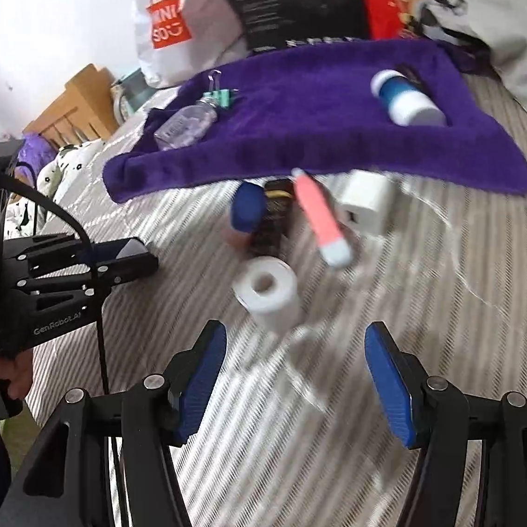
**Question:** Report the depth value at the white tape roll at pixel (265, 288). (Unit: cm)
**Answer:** 13.7 cm

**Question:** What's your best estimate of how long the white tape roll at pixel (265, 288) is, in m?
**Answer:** 0.041 m

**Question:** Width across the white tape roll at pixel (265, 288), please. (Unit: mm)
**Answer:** 28 mm

